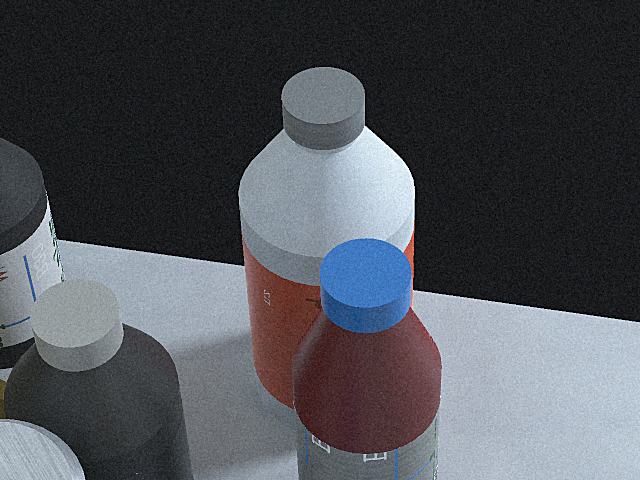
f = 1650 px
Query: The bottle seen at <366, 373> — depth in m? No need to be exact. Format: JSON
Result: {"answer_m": 0.55}
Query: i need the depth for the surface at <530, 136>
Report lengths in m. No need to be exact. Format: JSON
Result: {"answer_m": 1.14}
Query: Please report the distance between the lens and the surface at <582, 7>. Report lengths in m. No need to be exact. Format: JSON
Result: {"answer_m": 1.05}
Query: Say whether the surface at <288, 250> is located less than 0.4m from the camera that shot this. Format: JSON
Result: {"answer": false}
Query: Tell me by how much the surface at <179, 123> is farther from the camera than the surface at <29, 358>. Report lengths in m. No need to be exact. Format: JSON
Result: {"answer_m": 0.63}
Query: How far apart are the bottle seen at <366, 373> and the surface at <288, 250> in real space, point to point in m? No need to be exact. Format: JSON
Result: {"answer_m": 0.08}
